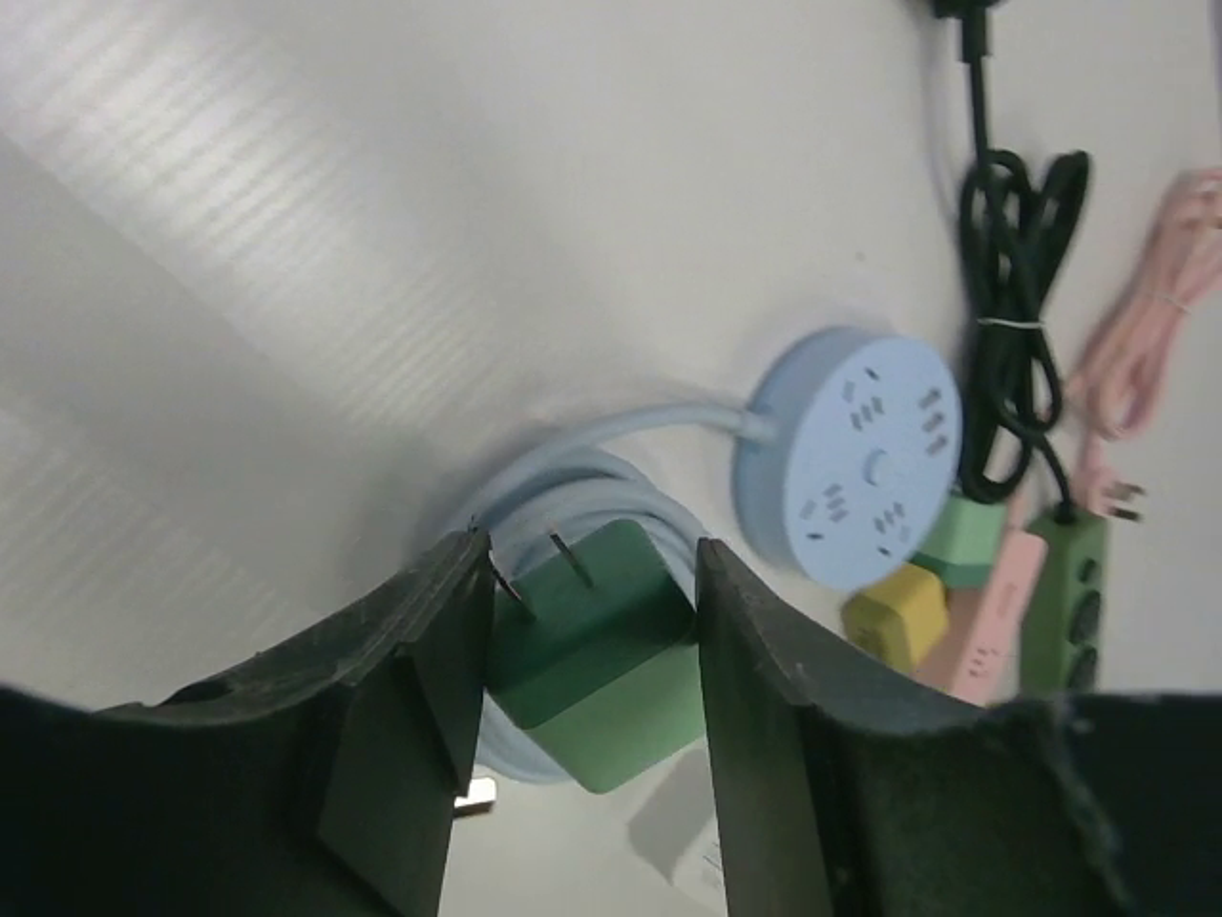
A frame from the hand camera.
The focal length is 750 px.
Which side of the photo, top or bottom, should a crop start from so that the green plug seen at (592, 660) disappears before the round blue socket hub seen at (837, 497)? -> Bottom.
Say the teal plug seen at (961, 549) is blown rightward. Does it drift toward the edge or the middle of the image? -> The edge.
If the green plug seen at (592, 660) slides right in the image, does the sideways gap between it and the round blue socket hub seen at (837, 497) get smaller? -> Yes.
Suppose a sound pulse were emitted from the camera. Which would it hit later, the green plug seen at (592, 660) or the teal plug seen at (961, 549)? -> The teal plug.
